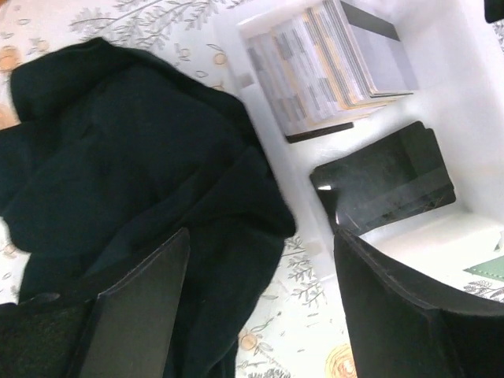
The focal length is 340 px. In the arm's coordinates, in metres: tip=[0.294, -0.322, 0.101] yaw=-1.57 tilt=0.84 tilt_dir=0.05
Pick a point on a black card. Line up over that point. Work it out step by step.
Black card: pixel (383, 177)
Going straight down, the gripper lands at: (263, 232)
Error right in the image ≈ 0.079 m
Error up in the image ≈ 0.027 m
Image right, in the arm's axes = (cos(yaw), sin(yaw)) = (cos(-1.57), sin(-1.57)) = (0.001, -1.000)
Image up, in the arm's axes = (-sin(yaw), cos(yaw)) = (1.000, 0.001)
Move = error right × image right + error up × image up = 0.079 × (0.001, -1.000) + 0.027 × (1.000, 0.001) = (0.027, -0.079) m
Goal = tip + move = (0.294, -0.322) + (0.027, -0.079) = (0.321, -0.401) m
Distance to move = √(0.027² + (-0.079)²) = 0.083 m
Lined up to begin with (within 0.02 m)? 0.083 ≥ 0.02, so no
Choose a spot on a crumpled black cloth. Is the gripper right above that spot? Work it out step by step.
Crumpled black cloth: pixel (128, 174)
Going straight down, the gripper lands at: (263, 232)
Error right in the image ≈ -0.071 m
Error up in the image ≈ 0.027 m
Image right, in the arm's axes = (cos(yaw), sin(yaw)) = (cos(-1.57), sin(-1.57)) = (0.001, -1.000)
Image up, in the arm's axes = (-sin(yaw), cos(yaw)) = (1.000, 0.001)
Move = error right × image right + error up × image up = -0.071 × (0.001, -1.000) + 0.027 × (1.000, 0.001) = (0.027, 0.071) m
Goal = tip + move = (0.294, -0.322) + (0.027, 0.071) = (0.321, -0.251) m
Distance to move = √(0.027² + 0.071²) = 0.076 m
Lined up (within 0.02 m)? 0.076 ≥ 0.02, so no
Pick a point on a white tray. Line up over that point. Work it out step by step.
White tray: pixel (498, 150)
Going straight down, the gripper lands at: (263, 232)
Error right in the image ≈ 0.122 m
Error up in the image ≈ 0.040 m
Image right, in the arm's axes = (cos(yaw), sin(yaw)) = (cos(-1.57), sin(-1.57)) = (0.001, -1.000)
Image up, in the arm's axes = (-sin(yaw), cos(yaw)) = (1.000, 0.001)
Move = error right × image right + error up × image up = 0.122 × (0.001, -1.000) + 0.040 × (1.000, 0.001) = (0.040, -0.122) m
Goal = tip + move = (0.294, -0.322) + (0.040, -0.122) = (0.334, -0.444) m
Distance to move = √(0.040² + (-0.122)²) = 0.128 m
Lined up to begin with (within 0.02 m)? 0.128 ≥ 0.02, so no
